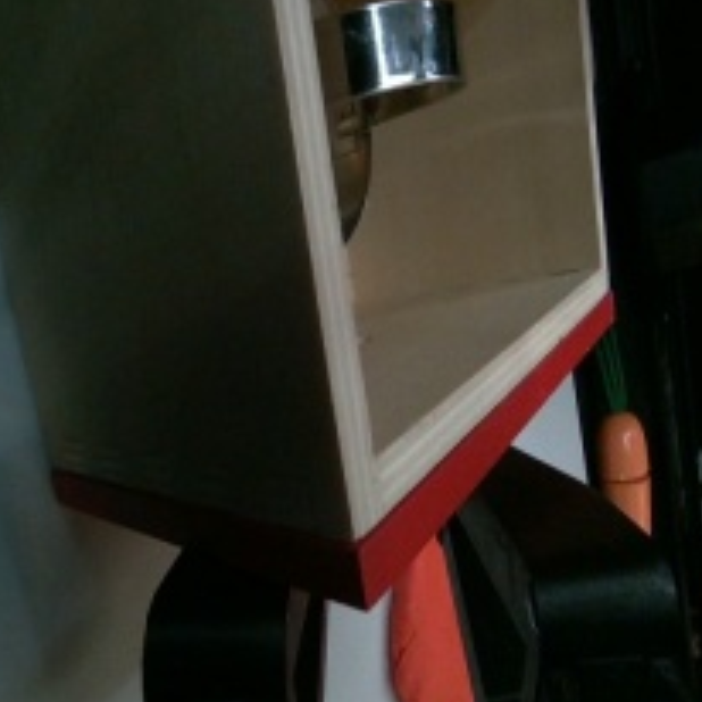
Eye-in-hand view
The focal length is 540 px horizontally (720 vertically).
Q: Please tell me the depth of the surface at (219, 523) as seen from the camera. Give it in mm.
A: 82 millimeters from the camera.
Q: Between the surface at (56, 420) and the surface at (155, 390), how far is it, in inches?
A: approx 1.5 inches
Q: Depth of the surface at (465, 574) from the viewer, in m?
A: Close to 0.116 meters.
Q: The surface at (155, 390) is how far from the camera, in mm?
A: Roughly 86 millimeters from the viewpoint.
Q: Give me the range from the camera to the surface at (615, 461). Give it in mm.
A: Approximately 356 millimeters.
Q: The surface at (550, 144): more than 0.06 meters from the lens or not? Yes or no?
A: Yes
